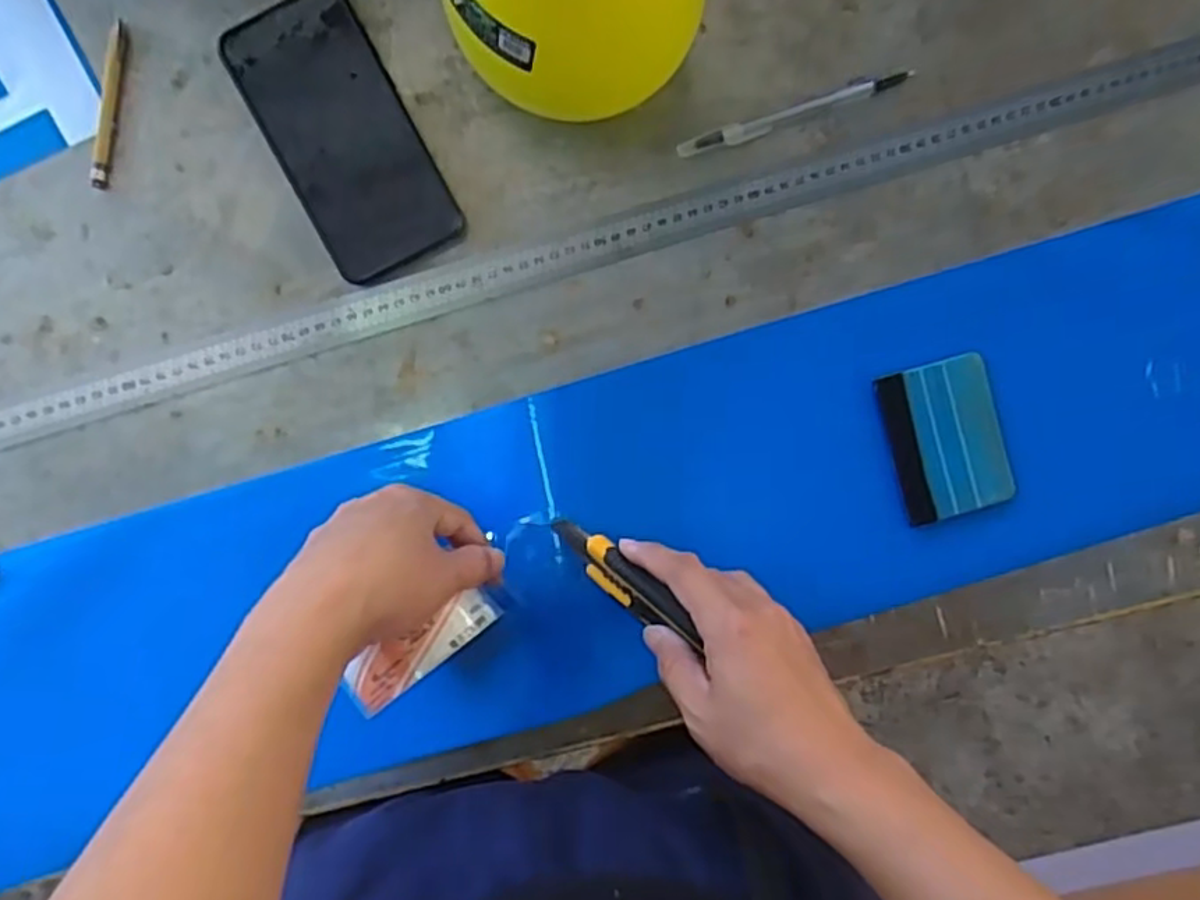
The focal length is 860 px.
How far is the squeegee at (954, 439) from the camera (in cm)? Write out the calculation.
Opposite edges: (927, 363), (967, 514)
Physical size across the view ~ 10.0 cm
Size in pixels = sqrt((967 - 927)**2 + (514 - 363)**2) = 156 px
Distance = focal length * physical size / size in pixels = 860 * 10.0 / 156 = 55.1 cm
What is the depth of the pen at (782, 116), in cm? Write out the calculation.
Opposite edges: (677, 153), (913, 74)
Physical size across the view ~ 15.4 cm
Size in pixels = sqrt((913 - 677)**2 + (153 - 74)**2) = 249 px
Distance = focal length * physical size / size in pixels = 860 * 15.4 / 249 = 53.2 cm
